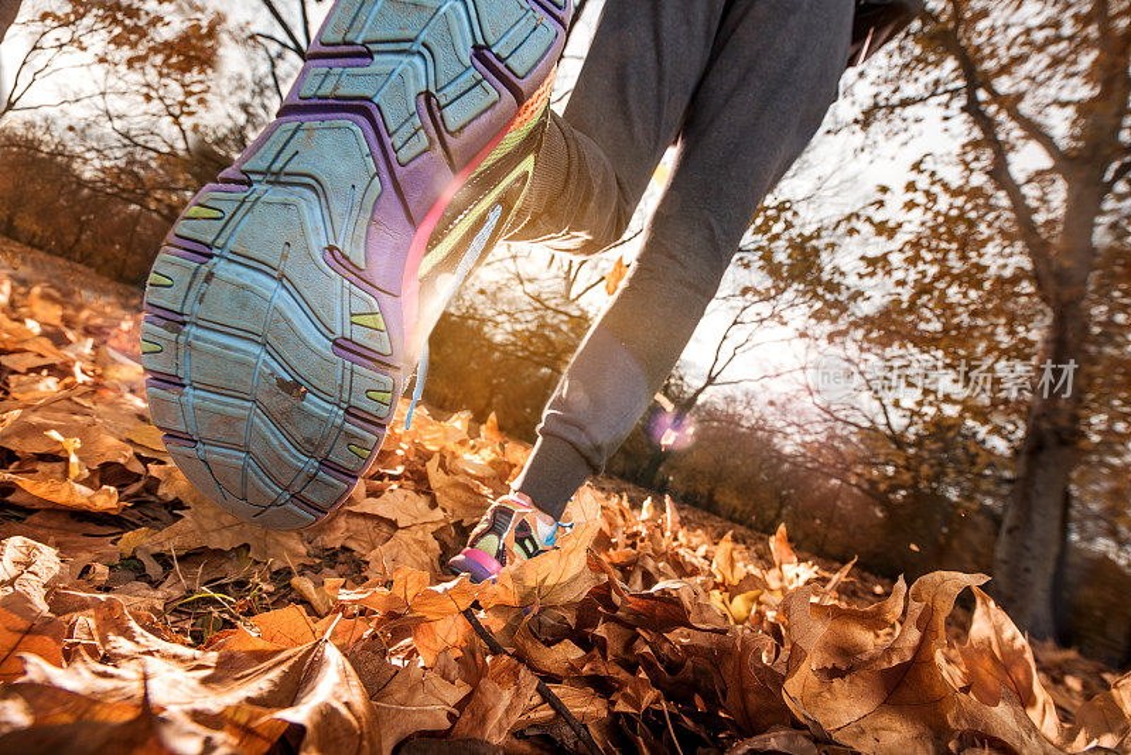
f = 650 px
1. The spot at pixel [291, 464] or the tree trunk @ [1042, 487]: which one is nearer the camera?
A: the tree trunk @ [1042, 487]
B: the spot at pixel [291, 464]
B
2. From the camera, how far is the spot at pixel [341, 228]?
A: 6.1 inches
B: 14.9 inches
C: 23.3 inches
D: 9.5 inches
C
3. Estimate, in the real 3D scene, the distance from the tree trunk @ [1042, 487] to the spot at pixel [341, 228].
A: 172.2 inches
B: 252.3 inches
A
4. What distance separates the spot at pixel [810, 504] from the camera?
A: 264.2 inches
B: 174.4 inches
B
